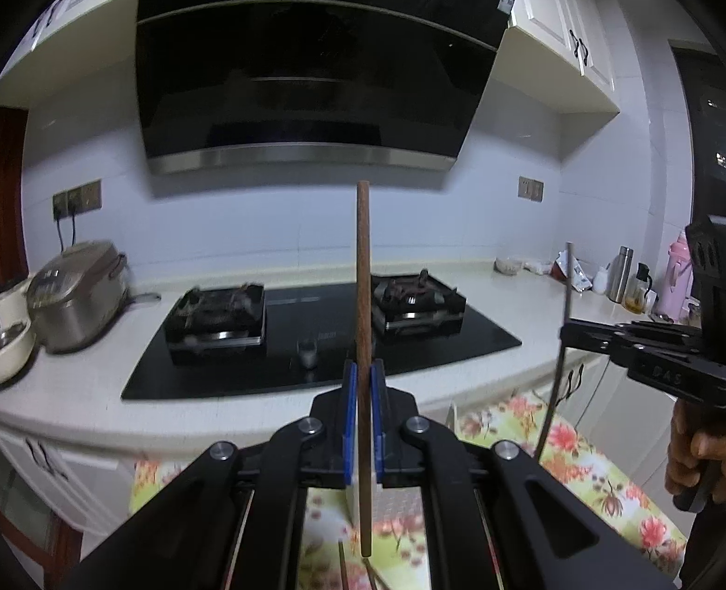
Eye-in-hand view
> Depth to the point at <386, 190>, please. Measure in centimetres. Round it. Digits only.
89
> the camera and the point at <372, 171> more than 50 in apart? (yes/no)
no
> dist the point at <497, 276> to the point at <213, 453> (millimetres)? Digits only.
1142
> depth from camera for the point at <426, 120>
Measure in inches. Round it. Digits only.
27
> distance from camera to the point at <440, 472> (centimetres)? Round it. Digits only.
6
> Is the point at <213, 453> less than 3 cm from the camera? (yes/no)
no
